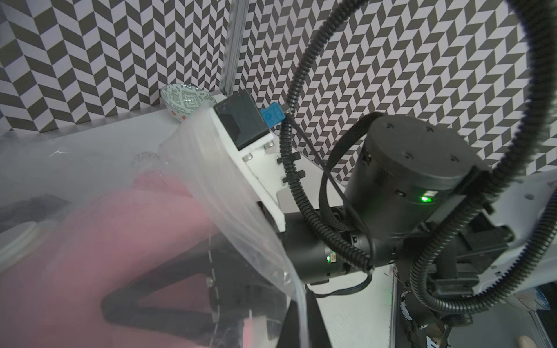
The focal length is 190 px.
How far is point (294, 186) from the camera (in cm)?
14.7
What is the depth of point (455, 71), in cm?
44.5
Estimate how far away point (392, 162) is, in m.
0.11
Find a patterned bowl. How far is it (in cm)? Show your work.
Location: (183, 99)
Opposite edges: (166, 107), (201, 89)
Apparent size = √((201 - 166)² + (107 - 89)²) = 39 px
Actual size ≈ 10.4 cm
Depth = focal length × actual size / apparent size = 190 × 10.4 / 39 = 50.7 cm
